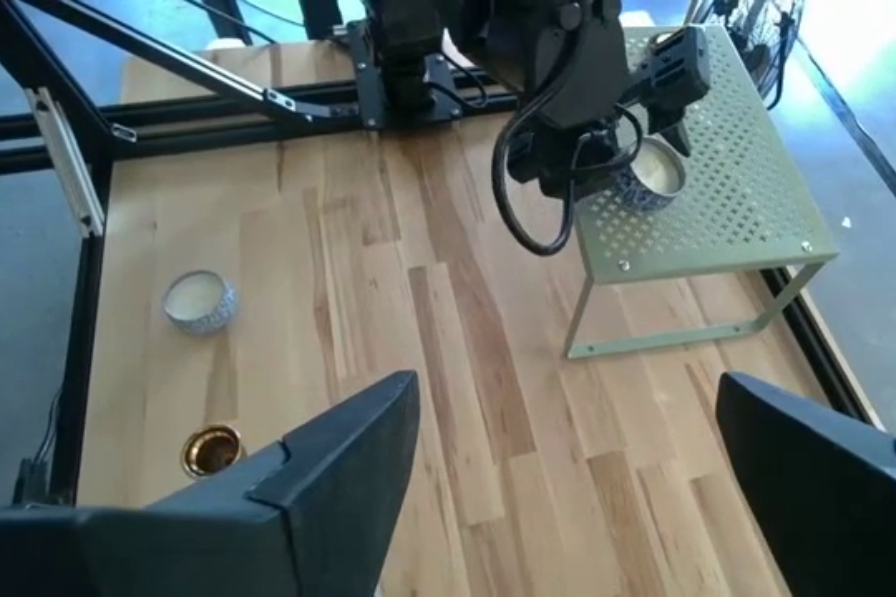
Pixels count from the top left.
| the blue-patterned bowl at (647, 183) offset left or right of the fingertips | 9.2 cm right |
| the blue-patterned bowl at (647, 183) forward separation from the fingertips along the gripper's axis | 37.4 cm |
